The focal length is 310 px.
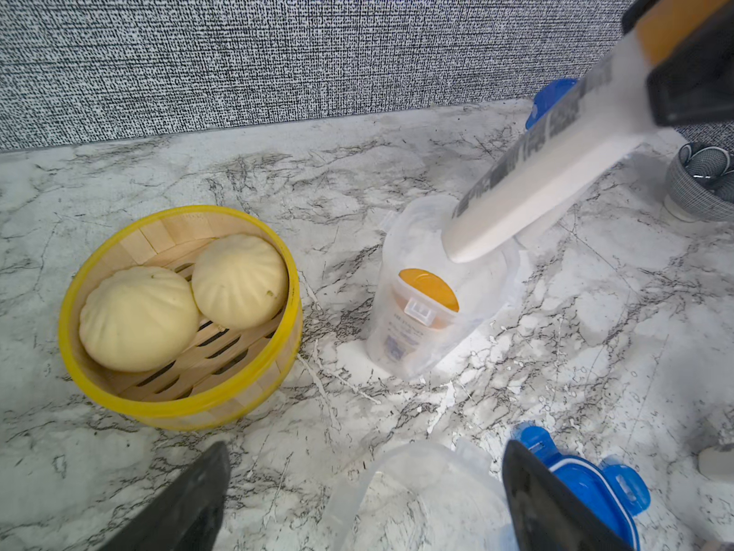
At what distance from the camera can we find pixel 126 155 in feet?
1.152

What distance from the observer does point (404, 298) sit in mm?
167

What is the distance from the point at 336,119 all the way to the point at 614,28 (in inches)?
19.31

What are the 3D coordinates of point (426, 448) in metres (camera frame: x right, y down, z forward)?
(0.048, 0.130, 0.247)

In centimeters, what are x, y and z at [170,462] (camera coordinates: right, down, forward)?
(-14.3, 12.8, 21.9)

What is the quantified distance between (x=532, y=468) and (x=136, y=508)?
0.258 meters

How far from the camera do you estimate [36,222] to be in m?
0.295

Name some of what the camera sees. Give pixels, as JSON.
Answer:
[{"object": "empty clear tub", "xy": [390, 464]}]

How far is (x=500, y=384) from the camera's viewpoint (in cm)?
28.3

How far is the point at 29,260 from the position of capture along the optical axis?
10.88 inches

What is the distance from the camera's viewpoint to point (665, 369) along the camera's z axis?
314 millimetres

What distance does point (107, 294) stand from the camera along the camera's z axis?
20.5 cm

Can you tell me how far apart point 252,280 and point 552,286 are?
312 mm

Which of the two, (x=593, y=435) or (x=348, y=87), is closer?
(x=593, y=435)

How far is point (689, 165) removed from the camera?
1.441 ft

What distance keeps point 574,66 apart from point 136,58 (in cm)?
66.7

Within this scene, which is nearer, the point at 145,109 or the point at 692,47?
the point at 692,47

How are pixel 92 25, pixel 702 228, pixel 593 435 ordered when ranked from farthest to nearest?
pixel 702 228, pixel 92 25, pixel 593 435
